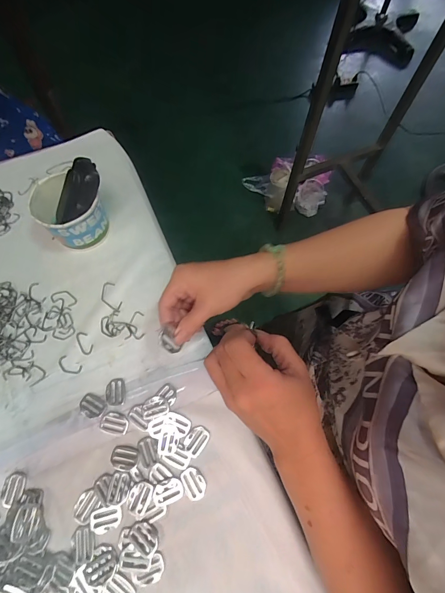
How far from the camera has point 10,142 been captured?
67.5 cm

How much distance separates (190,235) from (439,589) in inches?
59.58

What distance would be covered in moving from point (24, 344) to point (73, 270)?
12.2 cm

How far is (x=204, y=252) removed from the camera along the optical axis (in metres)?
1.67

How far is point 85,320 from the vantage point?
43.3 cm

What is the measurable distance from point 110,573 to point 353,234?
0.44 meters

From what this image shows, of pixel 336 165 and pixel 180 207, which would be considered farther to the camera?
pixel 180 207

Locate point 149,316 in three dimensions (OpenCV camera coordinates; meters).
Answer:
(-0.103, 0.029, 0.438)

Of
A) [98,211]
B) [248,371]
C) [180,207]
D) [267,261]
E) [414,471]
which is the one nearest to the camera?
[414,471]

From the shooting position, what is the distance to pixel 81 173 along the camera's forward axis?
1.320 ft

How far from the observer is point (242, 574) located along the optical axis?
1.094ft

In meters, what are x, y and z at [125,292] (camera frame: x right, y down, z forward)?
(-0.141, -0.006, 0.451)

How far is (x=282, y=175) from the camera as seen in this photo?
1334 millimetres

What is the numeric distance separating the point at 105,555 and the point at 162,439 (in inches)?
4.90

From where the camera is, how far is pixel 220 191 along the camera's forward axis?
1412 mm

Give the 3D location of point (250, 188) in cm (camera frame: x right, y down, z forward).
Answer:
(12.7, -48.6, 139.6)

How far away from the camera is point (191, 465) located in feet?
1.20

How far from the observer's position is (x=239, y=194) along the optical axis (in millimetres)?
1414

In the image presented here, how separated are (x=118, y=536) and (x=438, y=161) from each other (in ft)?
6.31

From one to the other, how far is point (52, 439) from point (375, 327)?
414mm

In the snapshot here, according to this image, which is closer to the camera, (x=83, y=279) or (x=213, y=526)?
(x=213, y=526)

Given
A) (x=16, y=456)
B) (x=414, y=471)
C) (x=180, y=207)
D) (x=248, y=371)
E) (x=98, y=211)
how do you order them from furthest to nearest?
(x=180, y=207) → (x=98, y=211) → (x=16, y=456) → (x=248, y=371) → (x=414, y=471)

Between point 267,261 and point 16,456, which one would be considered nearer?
point 267,261
